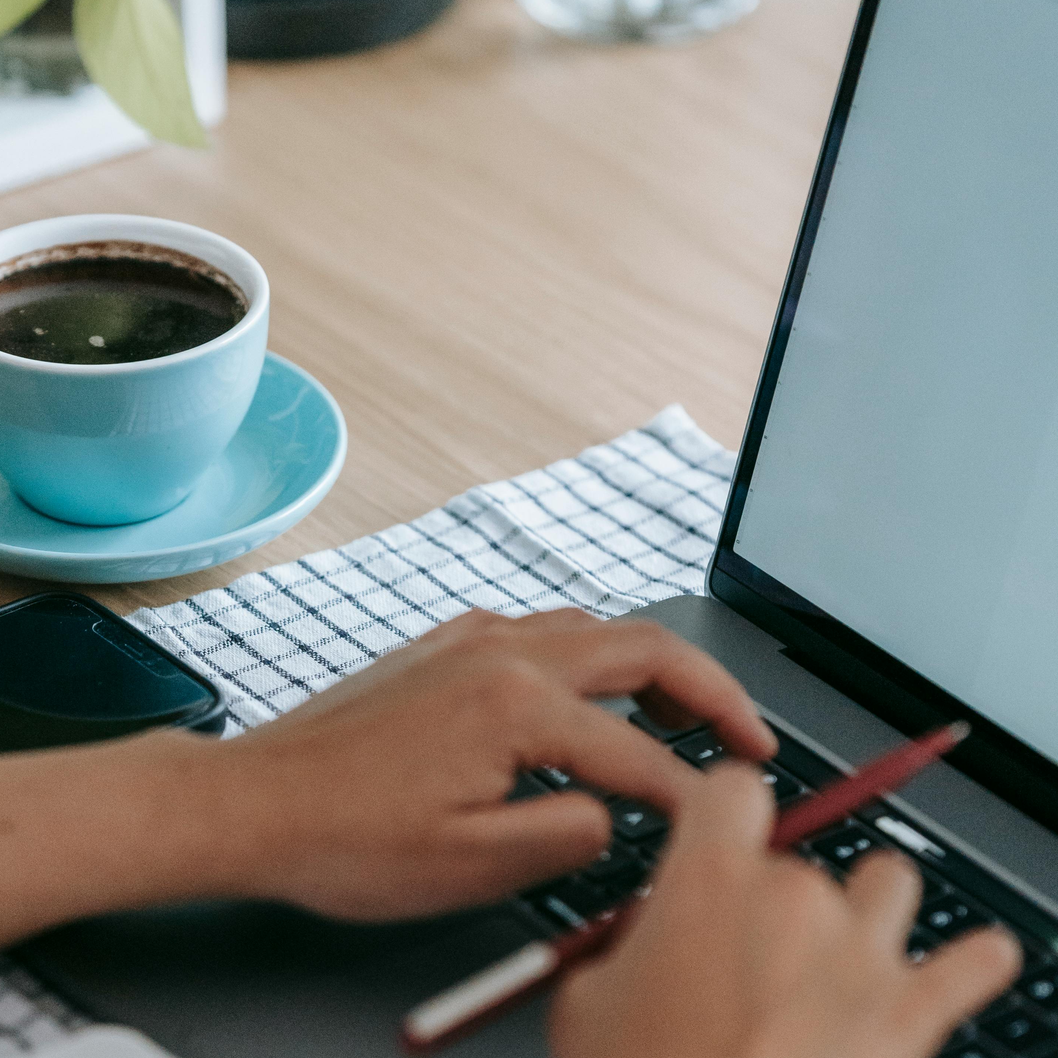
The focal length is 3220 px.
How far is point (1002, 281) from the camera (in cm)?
82.9
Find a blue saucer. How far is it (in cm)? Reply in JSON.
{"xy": [111, 553], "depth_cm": 95.2}
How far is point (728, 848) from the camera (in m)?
0.74
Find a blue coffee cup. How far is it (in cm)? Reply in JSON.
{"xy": [82, 406], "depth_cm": 92.5}
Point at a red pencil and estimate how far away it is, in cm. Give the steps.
Position in the image: (612, 921)
Opposite edges: (403, 1042), (969, 729)
Size in the image = sqrt((969 - 403)**2 + (1042 - 729)**2) = 647 px
Actual size ~ 15.1 cm
Depth = focal length * actual size / size in the image = 3220 * 15.1 / 647 = 75.1 cm
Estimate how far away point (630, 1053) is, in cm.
71.5
